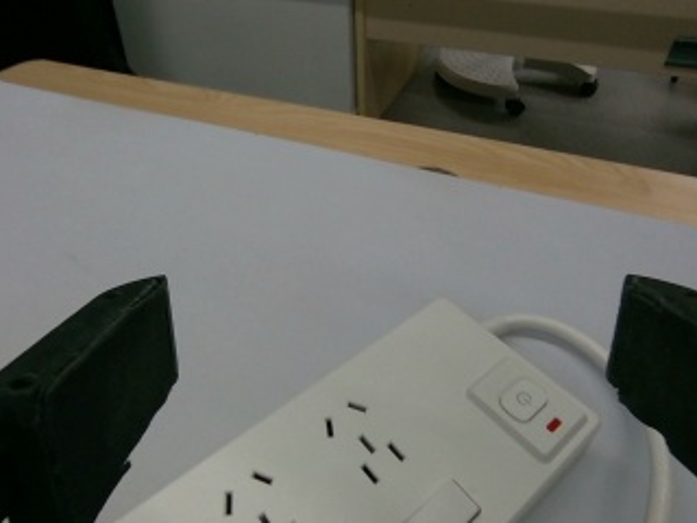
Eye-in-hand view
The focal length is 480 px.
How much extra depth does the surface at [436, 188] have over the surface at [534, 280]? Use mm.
Approximately 65 mm
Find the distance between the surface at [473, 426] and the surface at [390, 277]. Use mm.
Approximately 107 mm
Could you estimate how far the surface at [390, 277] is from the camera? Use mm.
Approximately 269 mm
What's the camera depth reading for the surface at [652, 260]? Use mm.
Approximately 271 mm
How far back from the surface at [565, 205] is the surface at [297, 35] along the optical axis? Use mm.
Approximately 1082 mm
